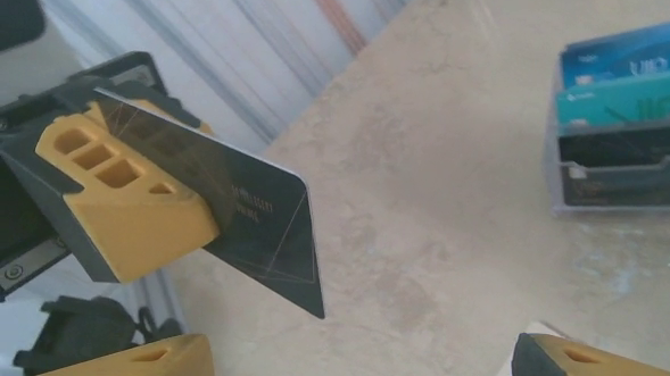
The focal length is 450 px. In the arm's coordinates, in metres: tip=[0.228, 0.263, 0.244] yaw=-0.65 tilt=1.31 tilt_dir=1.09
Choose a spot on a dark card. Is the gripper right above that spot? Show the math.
Dark card: at (257, 231)
Going straight down, the gripper lands: below the image
Gap right in the image ≈ -0.028 m
Gap up in the image ≈ 0.039 m
Image right, in the arm's axes = (cos(yaw), sin(yaw)) = (cos(-0.65), sin(-0.65)) = (0.796, -0.605)
Image up, in the arm's axes = (-sin(yaw), cos(yaw)) = (0.605, 0.796)
Move = gap right × image right + gap up × image up = -0.028 × (0.796, -0.605) + 0.039 × (0.605, 0.796) = (0.001, 0.048) m
New position = tip + move = (0.228, 0.263) + (0.001, 0.048) = (0.229, 0.311) m
Length of the move = √(0.001² + 0.048²) = 0.048 m
Lined up (within 0.02 m)? 0.048 ≥ 0.02, so no
